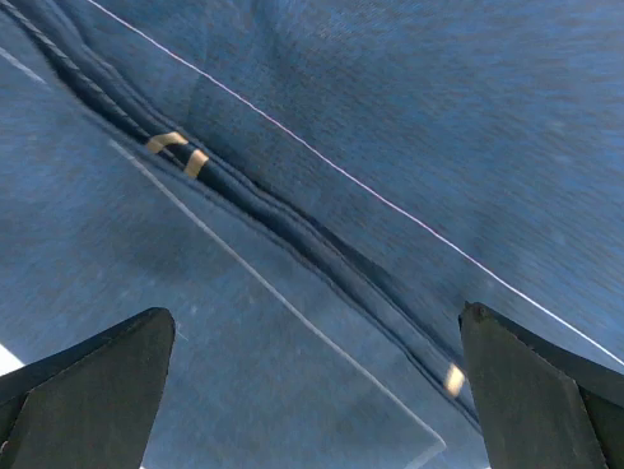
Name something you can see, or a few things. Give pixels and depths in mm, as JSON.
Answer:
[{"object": "folded cloth", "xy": [344, 133], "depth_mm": 151}]

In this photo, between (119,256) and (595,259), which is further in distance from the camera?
(119,256)

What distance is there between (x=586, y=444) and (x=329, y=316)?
4.17 inches

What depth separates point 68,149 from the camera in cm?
16.7

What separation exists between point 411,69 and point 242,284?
0.289ft

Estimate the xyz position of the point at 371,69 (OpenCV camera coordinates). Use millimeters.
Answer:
(17, -47, 144)

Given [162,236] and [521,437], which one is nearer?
[521,437]

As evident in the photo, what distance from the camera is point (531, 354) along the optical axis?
9.7 cm

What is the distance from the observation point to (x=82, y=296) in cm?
18.6

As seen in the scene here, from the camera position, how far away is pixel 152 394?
13.2 centimetres

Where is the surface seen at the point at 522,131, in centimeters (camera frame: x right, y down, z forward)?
(6.1, -2.9, 14.3)

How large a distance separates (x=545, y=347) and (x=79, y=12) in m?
0.15

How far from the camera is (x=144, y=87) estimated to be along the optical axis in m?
0.15

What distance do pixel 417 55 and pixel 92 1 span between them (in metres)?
0.10

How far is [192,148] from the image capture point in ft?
0.53

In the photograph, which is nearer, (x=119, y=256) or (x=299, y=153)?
(x=299, y=153)

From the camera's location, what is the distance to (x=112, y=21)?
150mm

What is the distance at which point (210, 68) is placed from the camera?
151 mm
